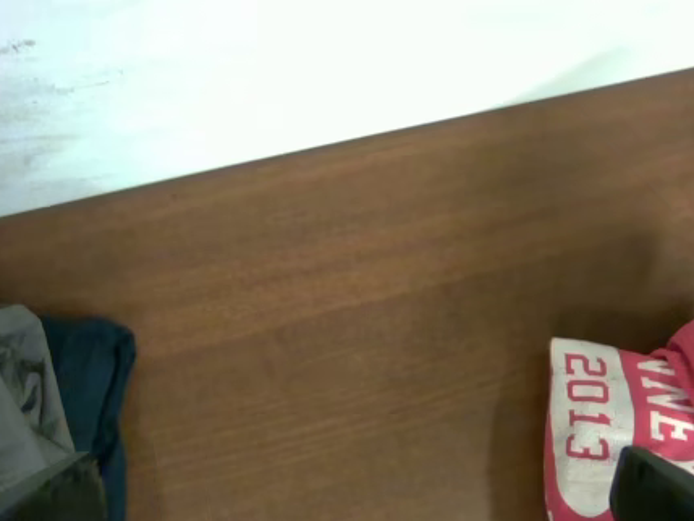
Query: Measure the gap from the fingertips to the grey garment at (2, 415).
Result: 30.7 centimetres
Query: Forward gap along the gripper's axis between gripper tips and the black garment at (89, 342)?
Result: 25.0 centimetres
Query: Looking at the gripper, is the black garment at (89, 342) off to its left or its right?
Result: left
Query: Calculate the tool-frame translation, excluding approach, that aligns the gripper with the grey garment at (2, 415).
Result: 21.5 centimetres left, 13.1 centimetres down
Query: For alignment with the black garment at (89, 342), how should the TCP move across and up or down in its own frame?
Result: 19.5 centimetres left, 12.5 centimetres down
